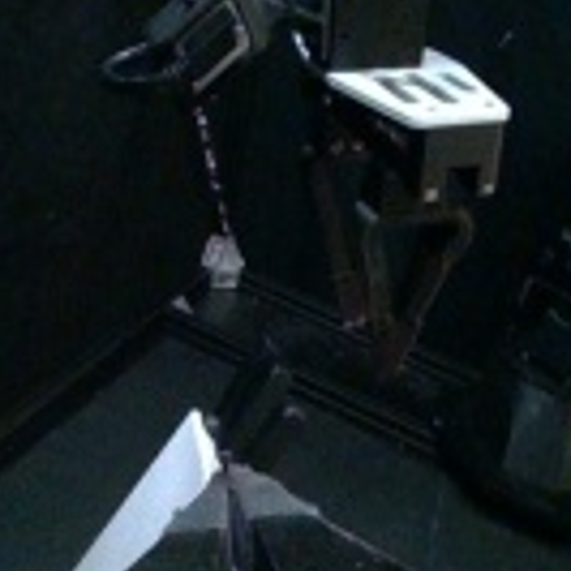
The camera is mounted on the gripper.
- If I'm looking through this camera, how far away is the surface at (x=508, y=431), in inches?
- roughly 26.2 in
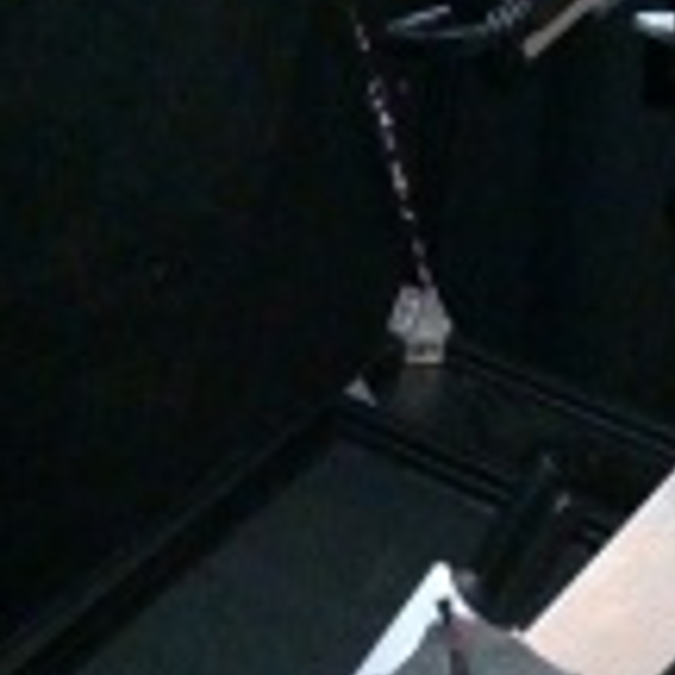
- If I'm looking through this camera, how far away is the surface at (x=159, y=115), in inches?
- roughly 22.1 in
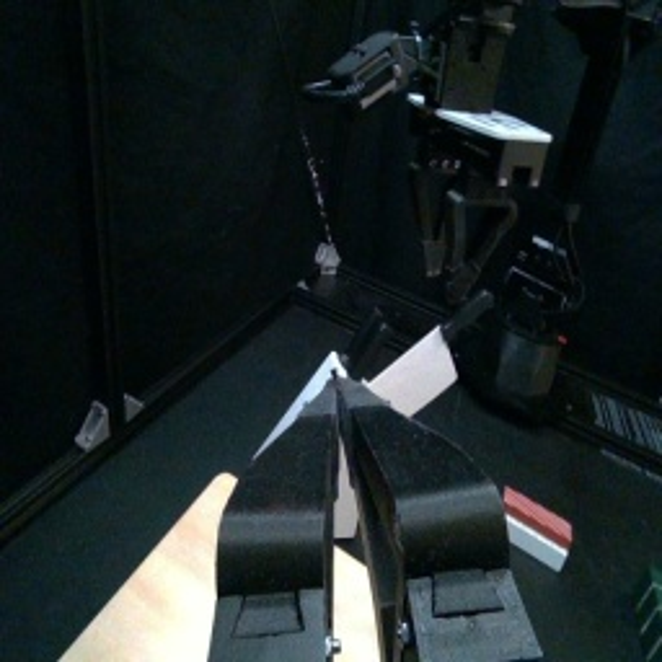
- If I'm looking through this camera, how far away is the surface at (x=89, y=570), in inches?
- roughly 14.2 in
